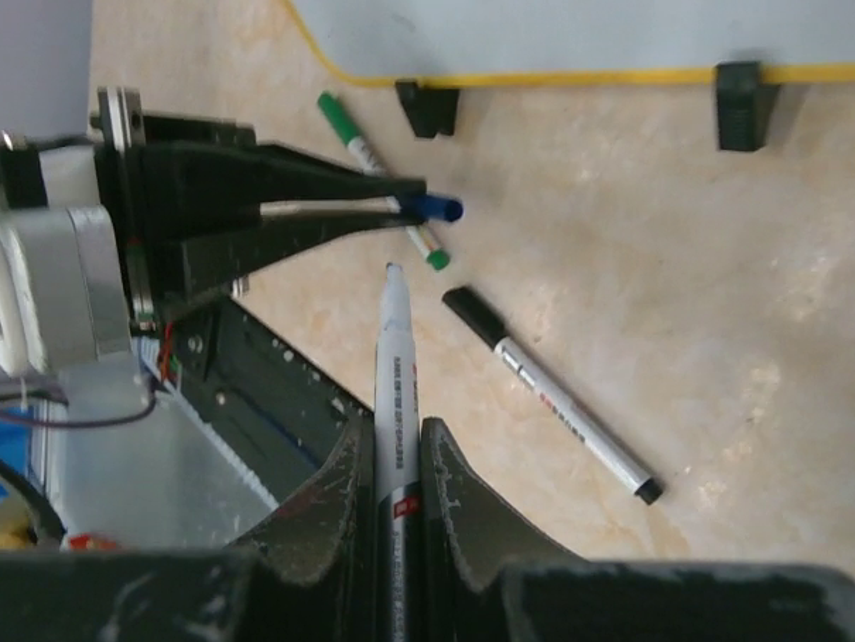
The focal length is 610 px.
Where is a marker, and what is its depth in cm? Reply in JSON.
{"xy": [460, 300], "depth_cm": 31.3}
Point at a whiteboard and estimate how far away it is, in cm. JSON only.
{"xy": [460, 43], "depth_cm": 26.3}
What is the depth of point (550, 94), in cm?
27.6
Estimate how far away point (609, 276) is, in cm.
26.5
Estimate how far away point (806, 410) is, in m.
0.218
